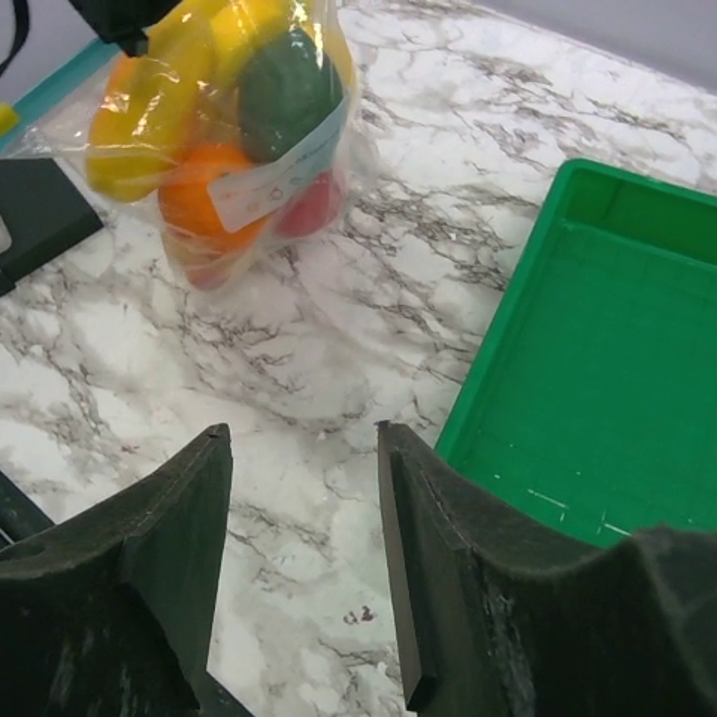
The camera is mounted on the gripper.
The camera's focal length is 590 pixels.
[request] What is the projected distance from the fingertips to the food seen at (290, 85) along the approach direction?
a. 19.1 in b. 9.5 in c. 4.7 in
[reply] b
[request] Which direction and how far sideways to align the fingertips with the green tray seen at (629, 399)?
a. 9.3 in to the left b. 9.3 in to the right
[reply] b
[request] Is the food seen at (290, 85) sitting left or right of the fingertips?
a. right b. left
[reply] b
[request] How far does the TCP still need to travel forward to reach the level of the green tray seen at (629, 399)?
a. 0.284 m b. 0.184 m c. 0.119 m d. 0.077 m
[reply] b
